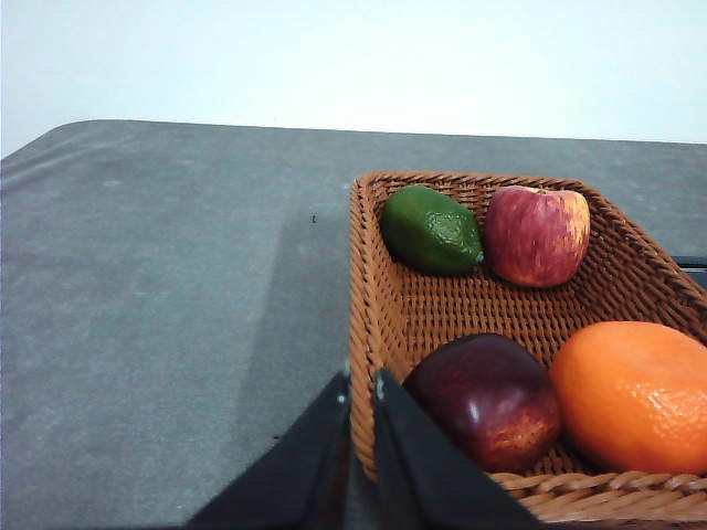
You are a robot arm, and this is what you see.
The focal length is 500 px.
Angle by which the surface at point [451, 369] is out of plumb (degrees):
63°
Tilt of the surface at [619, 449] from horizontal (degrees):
85°
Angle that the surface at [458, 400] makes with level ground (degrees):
36°
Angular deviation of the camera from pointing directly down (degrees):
58°
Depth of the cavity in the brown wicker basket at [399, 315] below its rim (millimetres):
56 millimetres
